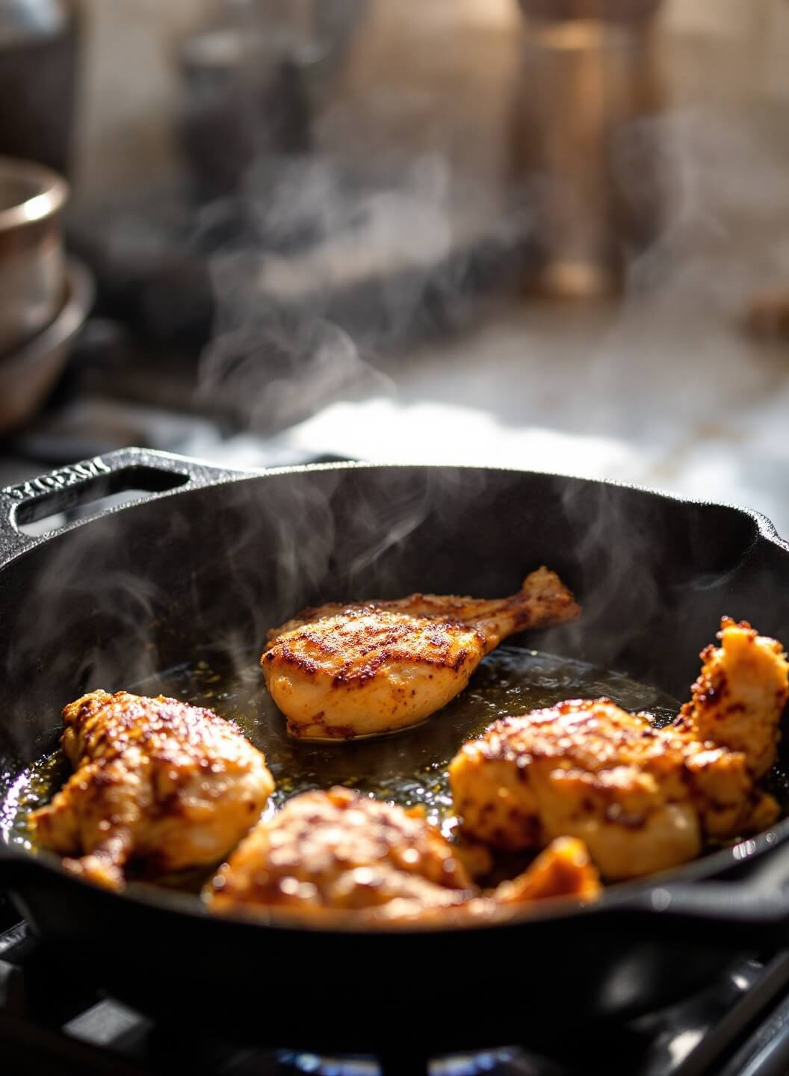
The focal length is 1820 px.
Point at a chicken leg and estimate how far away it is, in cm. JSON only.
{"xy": [394, 657], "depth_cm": 68.8}
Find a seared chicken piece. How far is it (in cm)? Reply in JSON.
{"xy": [373, 865], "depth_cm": 51.7}
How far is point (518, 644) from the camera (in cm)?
74.9
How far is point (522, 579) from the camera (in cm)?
77.8
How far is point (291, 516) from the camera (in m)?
0.781
